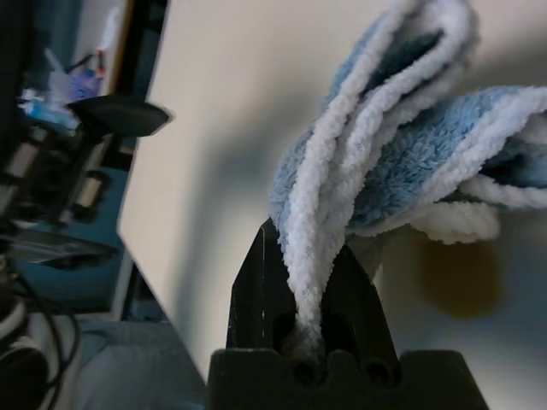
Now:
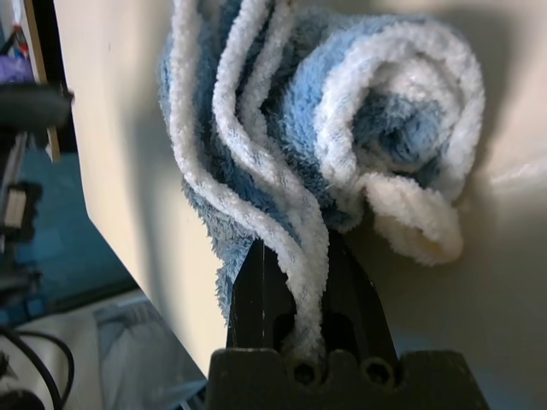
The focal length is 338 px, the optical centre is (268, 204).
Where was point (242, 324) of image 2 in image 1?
on the gripper
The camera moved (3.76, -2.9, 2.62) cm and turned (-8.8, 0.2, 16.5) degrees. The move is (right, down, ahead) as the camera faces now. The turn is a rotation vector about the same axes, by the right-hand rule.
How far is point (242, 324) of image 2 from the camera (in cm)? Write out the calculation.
In image 1: it moves with the camera, so can't triangulate
Depth ≈ 7.8 cm
